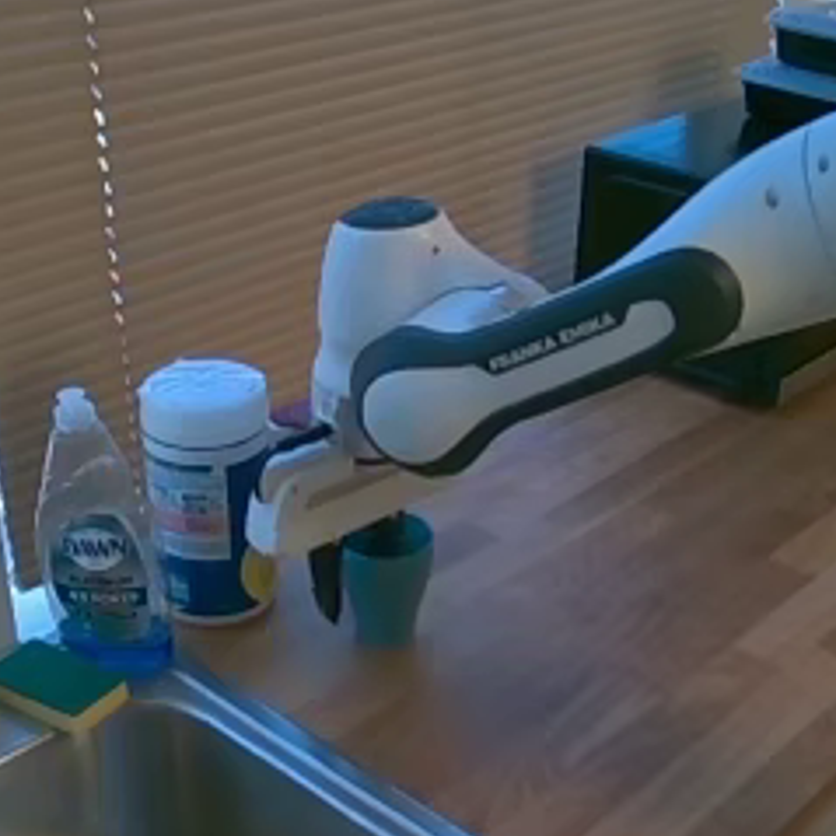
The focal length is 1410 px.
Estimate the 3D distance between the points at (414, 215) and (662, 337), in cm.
22.0
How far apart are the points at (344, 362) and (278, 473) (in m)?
0.093
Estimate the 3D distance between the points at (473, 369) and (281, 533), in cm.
23.9
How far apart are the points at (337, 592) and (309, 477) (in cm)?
13.9
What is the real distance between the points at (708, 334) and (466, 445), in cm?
16.2
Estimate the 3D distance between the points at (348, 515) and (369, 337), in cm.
15.9
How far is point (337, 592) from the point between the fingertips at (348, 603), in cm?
3.9
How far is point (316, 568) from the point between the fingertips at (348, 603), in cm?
6.1
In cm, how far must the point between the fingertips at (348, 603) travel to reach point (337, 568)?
6.2
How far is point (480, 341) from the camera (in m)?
0.841
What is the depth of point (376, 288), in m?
0.947
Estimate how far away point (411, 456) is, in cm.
88.6
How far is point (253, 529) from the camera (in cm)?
104.1
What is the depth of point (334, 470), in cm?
103.0
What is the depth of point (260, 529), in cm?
103.4
